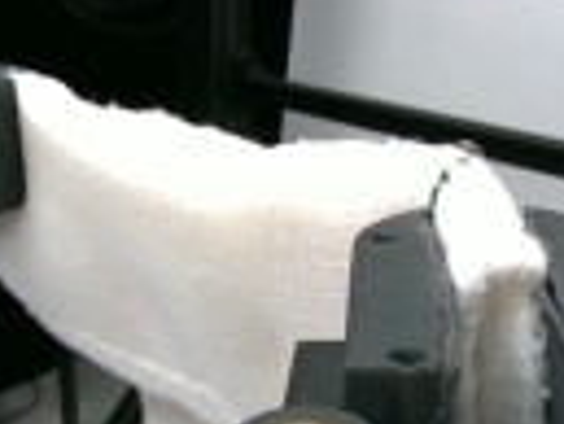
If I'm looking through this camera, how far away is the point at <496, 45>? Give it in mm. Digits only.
1468

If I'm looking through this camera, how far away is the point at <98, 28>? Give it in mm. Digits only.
1561

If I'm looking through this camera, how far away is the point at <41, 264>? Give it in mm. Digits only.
182

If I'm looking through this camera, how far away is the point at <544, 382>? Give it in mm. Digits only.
88

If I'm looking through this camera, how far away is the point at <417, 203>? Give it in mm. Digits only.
111

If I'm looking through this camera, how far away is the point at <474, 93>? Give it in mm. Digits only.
1518

